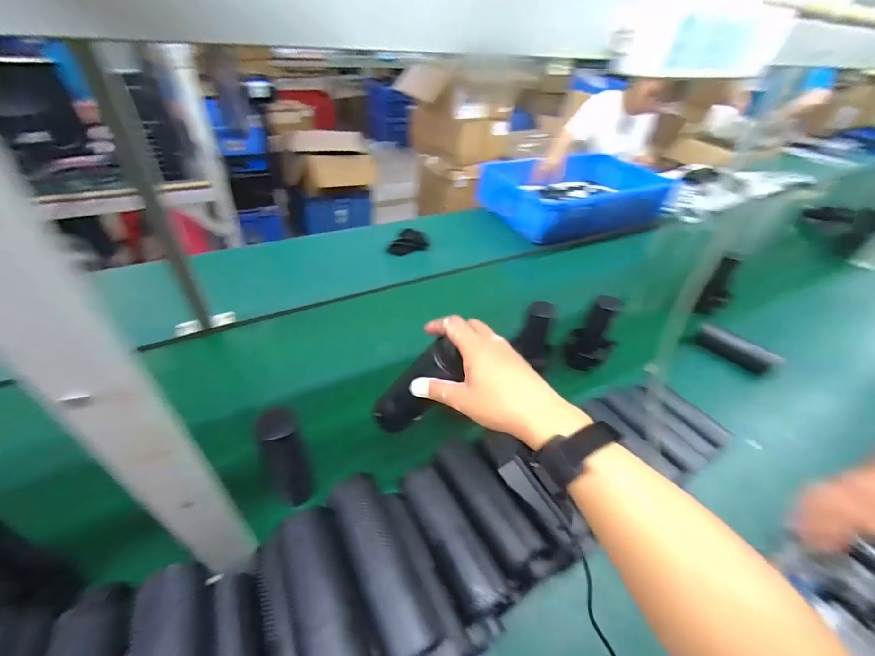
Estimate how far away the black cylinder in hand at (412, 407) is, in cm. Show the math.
Edges: (378, 426), (458, 351)
Actual size ≈ 12.8 cm
Size in pixels = √((458 - 378)² + (426 - 351)²) = 110 px
Focal length ≈ 380 px
Depth = focal length × actual size / size in pixels = 380 × 12.8 / 110 = 44.2 cm
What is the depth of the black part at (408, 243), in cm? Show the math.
Edges: (386, 251), (428, 240)
Actual size ≈ 13.3 cm
Size in pixels = √((428 - 386)² + (251 - 240)²) = 43 px
Depth = focal length × actual size / size in pixels = 380 × 13.3 / 43 = 117.5 cm
